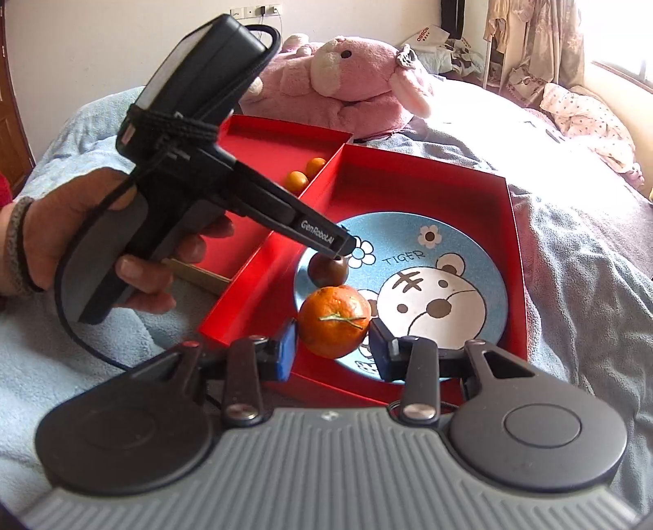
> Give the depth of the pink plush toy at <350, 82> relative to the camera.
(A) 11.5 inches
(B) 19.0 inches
B
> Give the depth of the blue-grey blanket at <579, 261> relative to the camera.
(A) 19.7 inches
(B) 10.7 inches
B
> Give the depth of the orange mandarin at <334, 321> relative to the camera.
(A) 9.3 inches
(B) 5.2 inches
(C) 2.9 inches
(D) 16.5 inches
B
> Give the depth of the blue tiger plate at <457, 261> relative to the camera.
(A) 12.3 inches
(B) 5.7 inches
A
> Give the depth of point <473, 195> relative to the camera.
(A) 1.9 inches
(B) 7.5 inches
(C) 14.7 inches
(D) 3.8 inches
C
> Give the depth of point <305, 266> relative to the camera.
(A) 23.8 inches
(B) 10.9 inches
B
